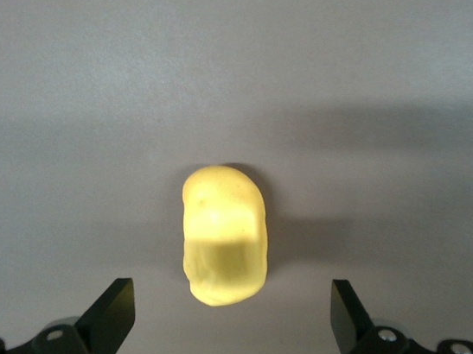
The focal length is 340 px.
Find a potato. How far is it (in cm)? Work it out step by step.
Pixel: (223, 236)
Edge pixels: (223, 165), (226, 304)
Size in the image = √((226 - 223)² + (304 - 165)²) = 139 px
True size ≈ 8.7 cm
Distance from the camera = focal length · true size / size in the image = 340 · 8.7 / 139 = 21.3 cm
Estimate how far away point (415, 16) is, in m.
0.204
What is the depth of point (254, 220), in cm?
20.4
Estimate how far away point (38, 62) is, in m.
0.230
